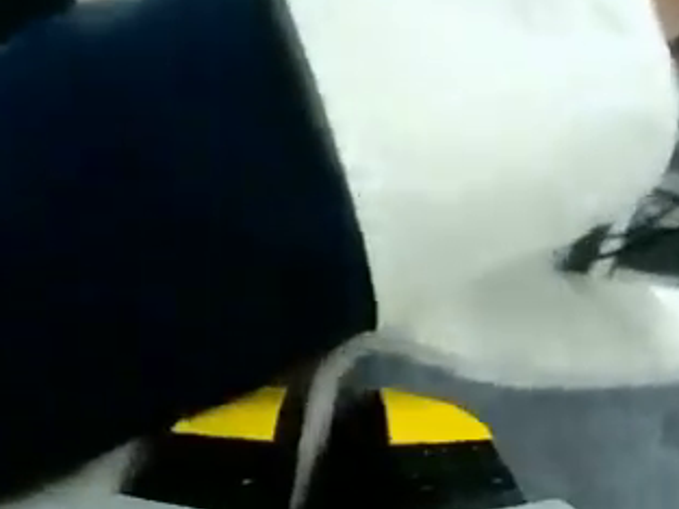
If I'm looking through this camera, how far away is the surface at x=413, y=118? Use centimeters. 8.2 cm.
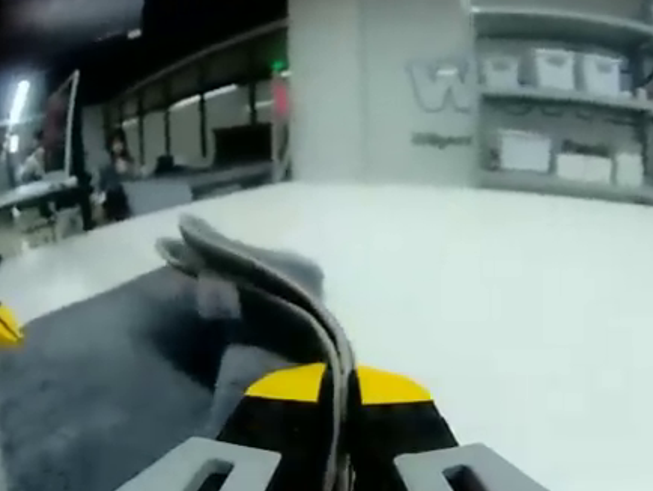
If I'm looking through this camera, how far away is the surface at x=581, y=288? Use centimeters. 27.3 cm.
